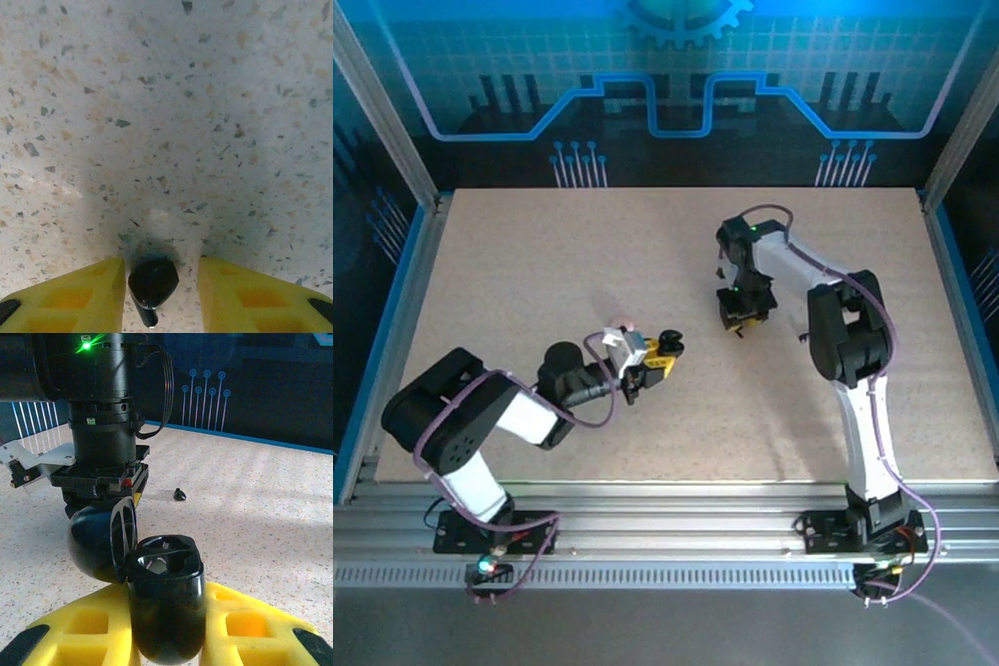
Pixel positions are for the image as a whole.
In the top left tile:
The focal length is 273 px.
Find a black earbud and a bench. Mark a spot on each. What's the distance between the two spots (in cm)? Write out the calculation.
Black earbud: pixel (153, 280), depth ≈ 8.7 cm
Bench: pixel (143, 104), depth ≈ 6.9 cm
Offset in the image plane ≈ 5.2 cm
Depth offset = 8.7 - 6.9 = 1.8 cm
Straight-line distance = sqrt(offset in the image plane^2 + depth offset^2) = sqrt(5.2^2 + 1.8^2) = 5.5 cm
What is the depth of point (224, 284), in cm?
6.9
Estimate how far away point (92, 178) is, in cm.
8.1
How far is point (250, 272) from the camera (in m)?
0.08
